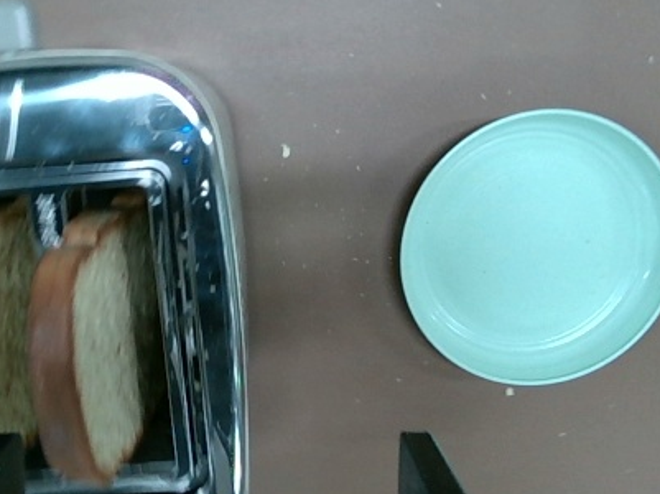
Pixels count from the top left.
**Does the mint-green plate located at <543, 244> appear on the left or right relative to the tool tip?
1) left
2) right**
2

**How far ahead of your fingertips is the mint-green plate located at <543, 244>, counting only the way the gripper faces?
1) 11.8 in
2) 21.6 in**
1

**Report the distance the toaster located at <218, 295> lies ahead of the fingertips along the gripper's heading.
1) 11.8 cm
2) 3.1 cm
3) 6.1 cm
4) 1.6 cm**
1

